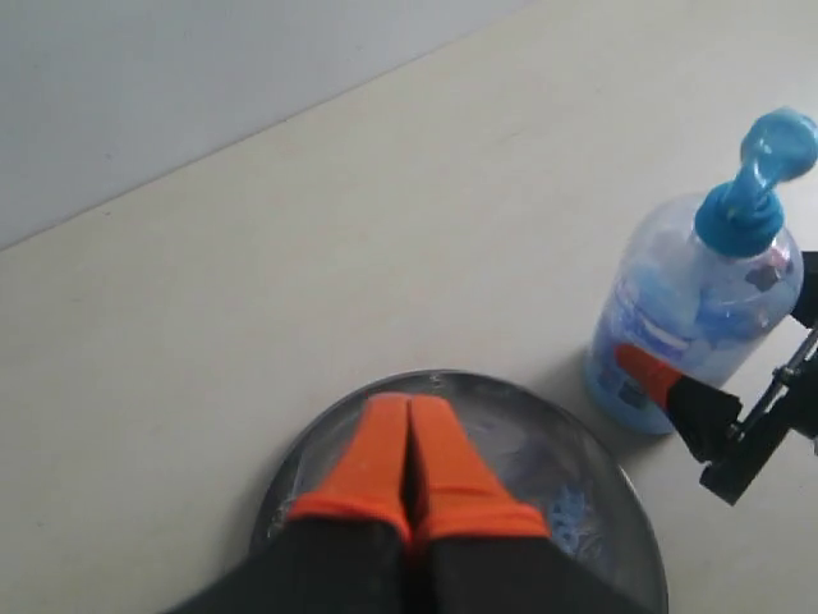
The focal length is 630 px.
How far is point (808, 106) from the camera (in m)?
0.644
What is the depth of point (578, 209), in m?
0.563
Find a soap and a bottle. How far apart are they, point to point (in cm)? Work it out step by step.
Soap: pixel (568, 519), depth ≈ 42.0 cm
Bottle: pixel (689, 307), depth ≈ 34.0 cm
Gap in the image plane ≈ 15.1 cm
Depth gap = 42.0 - 34.0 = 8.0 cm
Straight-line distance = √(gap in the image plane² + depth gap²) = √(15.1² + 8.0²) = 17.1 cm
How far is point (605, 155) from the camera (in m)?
0.599
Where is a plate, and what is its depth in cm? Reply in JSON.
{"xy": [511, 397], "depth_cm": 45.4}
